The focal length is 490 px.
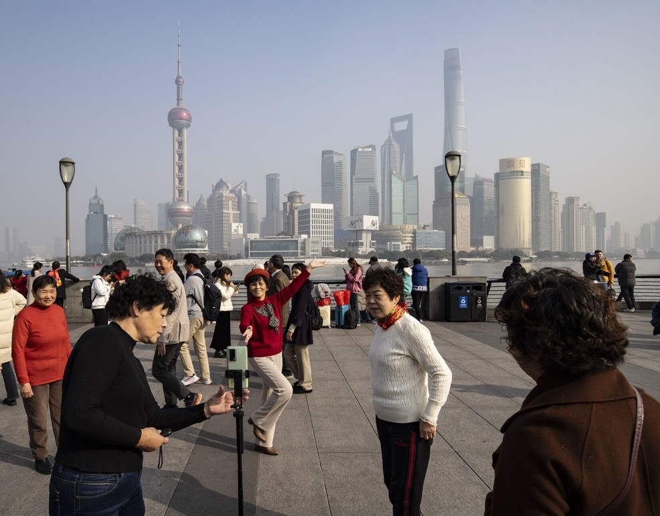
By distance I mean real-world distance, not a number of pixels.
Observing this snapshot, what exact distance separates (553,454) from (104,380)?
173 centimetres

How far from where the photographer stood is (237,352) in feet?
9.77

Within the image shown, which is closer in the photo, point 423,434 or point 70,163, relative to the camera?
point 423,434

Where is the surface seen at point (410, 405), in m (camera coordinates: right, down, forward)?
(0.47, 0.87, 2.88)

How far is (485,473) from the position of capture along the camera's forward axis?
4.08 metres

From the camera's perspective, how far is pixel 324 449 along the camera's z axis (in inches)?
183

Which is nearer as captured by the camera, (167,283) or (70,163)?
(167,283)

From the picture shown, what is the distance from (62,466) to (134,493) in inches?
14.7

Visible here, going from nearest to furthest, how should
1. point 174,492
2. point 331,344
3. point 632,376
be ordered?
point 174,492 < point 632,376 < point 331,344

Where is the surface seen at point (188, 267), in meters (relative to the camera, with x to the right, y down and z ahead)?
(-2.14, 0.15, 7.43)

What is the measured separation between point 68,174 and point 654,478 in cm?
1596

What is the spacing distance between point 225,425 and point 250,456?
1.03 metres

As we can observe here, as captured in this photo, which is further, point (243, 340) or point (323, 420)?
point (323, 420)

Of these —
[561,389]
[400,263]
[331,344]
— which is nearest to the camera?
[561,389]

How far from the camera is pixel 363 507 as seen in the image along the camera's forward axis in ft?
11.6

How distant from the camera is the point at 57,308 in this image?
4.43 meters

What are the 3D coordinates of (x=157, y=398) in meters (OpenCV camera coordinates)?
(-2.28, 1.87, 6.52)

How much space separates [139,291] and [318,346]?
26.0 feet

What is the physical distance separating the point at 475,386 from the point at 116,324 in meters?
5.65

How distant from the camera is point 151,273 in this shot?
2848mm

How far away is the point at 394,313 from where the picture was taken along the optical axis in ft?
10.2

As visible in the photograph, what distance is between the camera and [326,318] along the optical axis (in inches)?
487

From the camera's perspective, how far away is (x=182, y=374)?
782 cm
